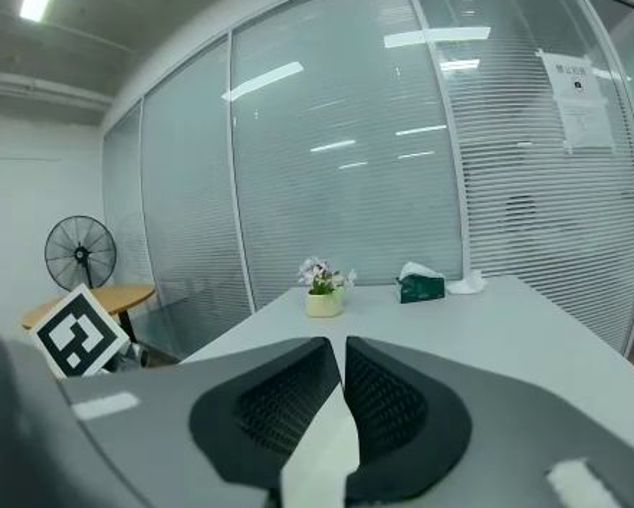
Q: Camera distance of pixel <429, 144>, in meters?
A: 0.726
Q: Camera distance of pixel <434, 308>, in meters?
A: 0.606
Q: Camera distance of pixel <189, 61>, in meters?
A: 1.117
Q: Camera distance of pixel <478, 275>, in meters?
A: 0.626
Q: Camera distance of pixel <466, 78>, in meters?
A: 0.595
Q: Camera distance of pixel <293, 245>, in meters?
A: 1.042
